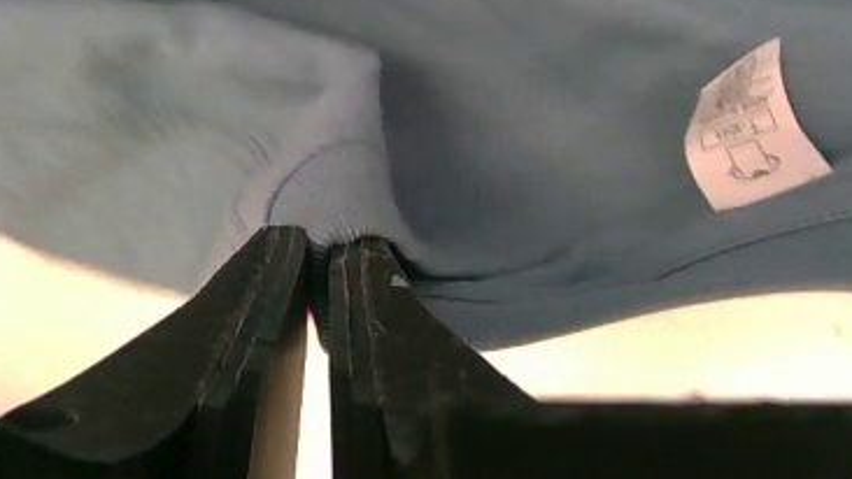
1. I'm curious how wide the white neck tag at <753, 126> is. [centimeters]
2.5 centimeters.
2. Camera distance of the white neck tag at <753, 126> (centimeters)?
20.4 centimeters.
